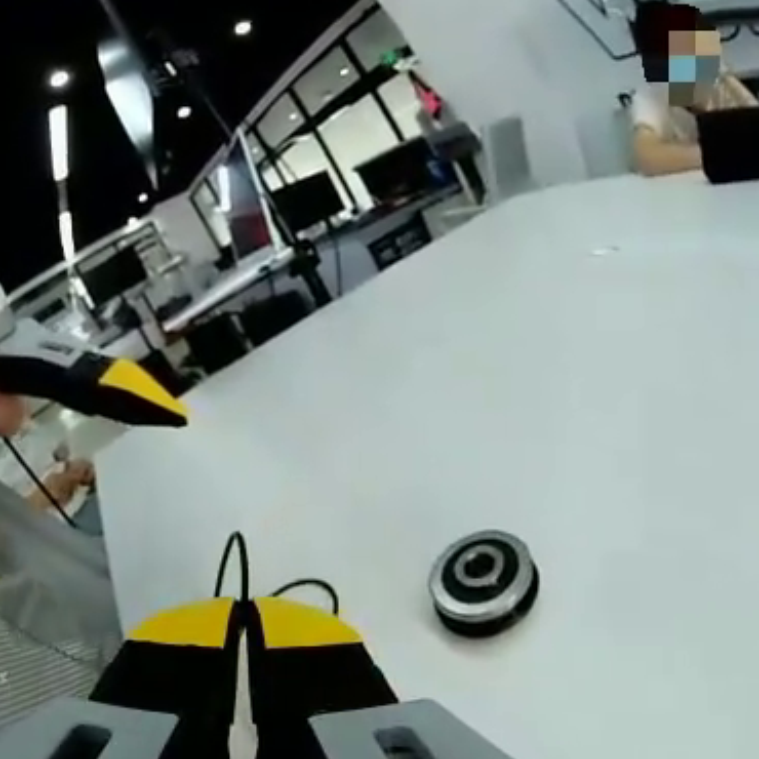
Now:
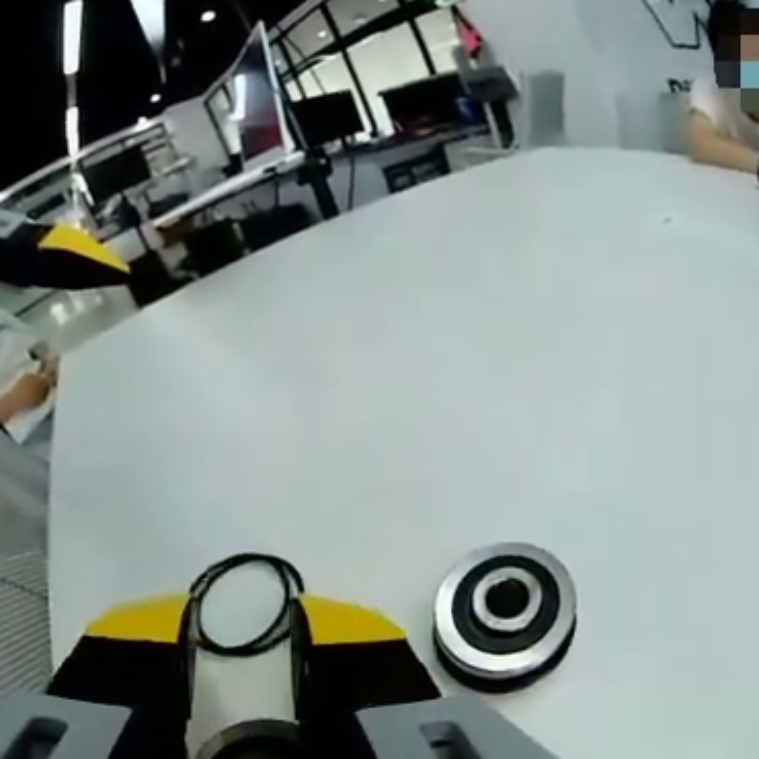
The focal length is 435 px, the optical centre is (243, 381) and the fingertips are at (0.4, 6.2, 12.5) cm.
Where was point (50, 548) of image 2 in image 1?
[119, 614]
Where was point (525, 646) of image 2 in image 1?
[497, 594]
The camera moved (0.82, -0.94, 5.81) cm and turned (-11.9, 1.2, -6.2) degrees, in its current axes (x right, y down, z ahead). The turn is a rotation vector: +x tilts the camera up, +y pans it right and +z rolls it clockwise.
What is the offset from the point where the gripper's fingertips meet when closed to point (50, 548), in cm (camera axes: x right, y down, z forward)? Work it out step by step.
In image 1: (119, 614)
Lens distortion: too large to triangulate
Estimated depth ≈ 21.1 cm
Right of the camera ≈ -10.7 cm
Down from the camera ≈ 9.3 cm
Offset = (right, down, depth) − fingertips = (-10.7, 9.3, 21.1) − (0.4, 6.2, 12.5) = (-11.1, 3.1, 8.6) cm
Between the fingers? no
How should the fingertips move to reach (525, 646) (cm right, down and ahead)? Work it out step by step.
In image 1: (497, 594)
Lens distortion: too large to triangulate
Estimated depth ≈ 7.6 cm
Right of the camera ≈ 7.0 cm
Down from the camera ≈ 6.6 cm
Offset = (right, down, depth) − fingertips = (7.0, 6.6, 7.6) − (0.4, 6.2, 12.5) = (6.6, 0.4, -4.9) cm
Between the fingers? no
